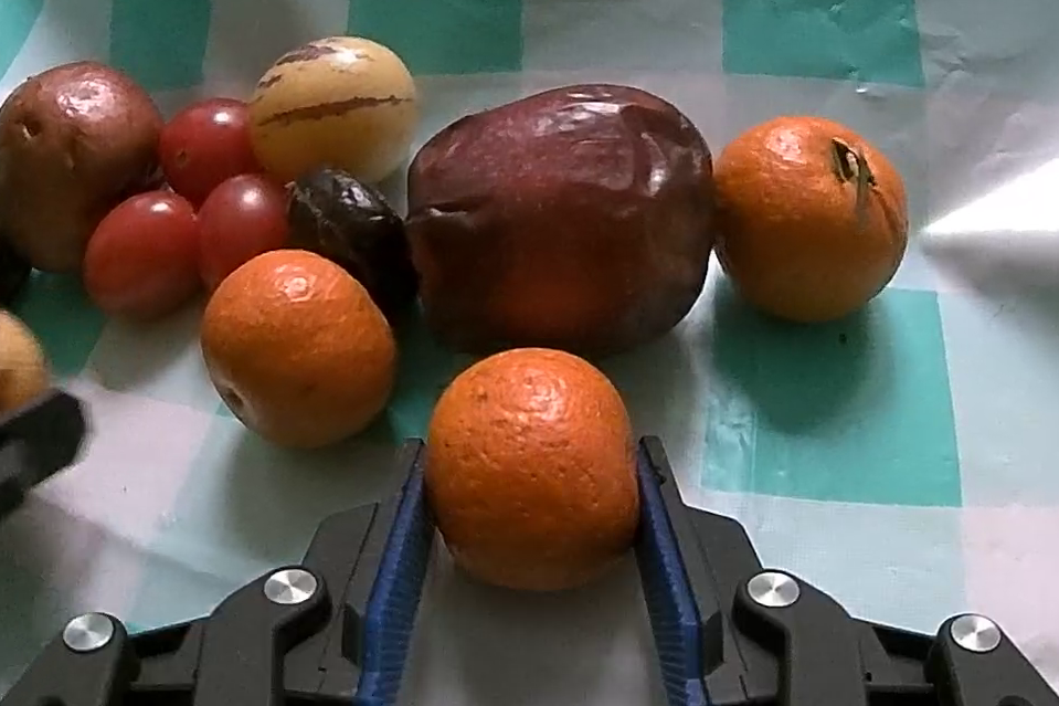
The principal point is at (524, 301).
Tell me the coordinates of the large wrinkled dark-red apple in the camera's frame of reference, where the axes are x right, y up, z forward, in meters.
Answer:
(0.006, 0.013, 0.118)
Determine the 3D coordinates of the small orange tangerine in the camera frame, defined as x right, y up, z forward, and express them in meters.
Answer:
(0.000, -0.025, 0.095)
